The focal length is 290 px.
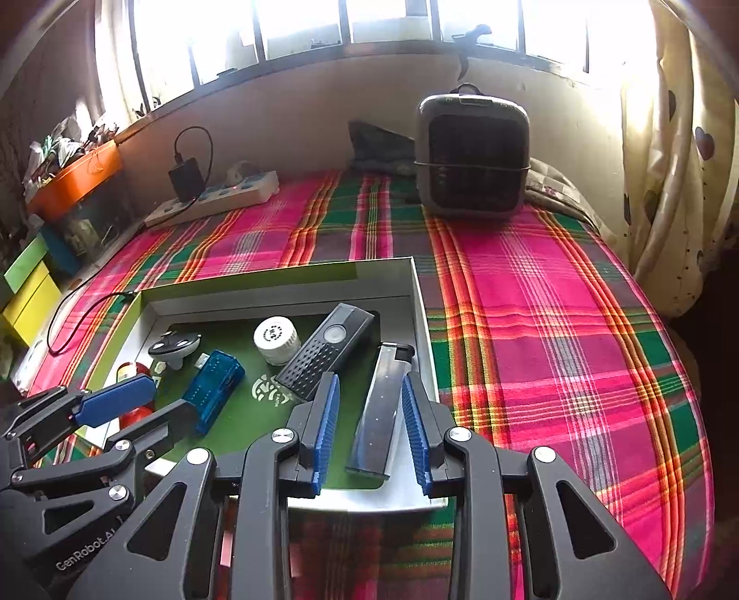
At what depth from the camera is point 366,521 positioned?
10.8 centimetres

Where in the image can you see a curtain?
(679,152)

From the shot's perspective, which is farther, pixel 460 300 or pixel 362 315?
pixel 460 300

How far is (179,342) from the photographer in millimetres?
168

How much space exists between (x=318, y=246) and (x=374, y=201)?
10.7cm

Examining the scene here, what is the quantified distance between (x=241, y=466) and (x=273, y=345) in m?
0.100

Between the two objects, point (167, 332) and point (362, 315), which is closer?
point (362, 315)

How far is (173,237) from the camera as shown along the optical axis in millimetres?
350

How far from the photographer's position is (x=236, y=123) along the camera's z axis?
37.2cm

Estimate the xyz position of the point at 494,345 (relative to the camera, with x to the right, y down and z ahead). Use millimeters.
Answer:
(82, 23, 170)

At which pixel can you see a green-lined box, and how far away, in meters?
(423,324), 0.147 meters

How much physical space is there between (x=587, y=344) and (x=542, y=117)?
394mm

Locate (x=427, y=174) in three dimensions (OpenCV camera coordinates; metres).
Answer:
(0.059, -0.133, 0.254)

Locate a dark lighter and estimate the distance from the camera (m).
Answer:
[381, 410], 0.140 m

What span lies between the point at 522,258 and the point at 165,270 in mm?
391

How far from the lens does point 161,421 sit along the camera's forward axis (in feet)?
0.315

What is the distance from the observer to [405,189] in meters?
0.348

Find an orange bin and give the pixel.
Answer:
(75,177)

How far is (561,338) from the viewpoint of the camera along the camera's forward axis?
16.6 centimetres

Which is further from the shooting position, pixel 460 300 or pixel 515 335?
pixel 460 300

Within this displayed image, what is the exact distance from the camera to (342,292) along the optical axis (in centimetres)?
19.7
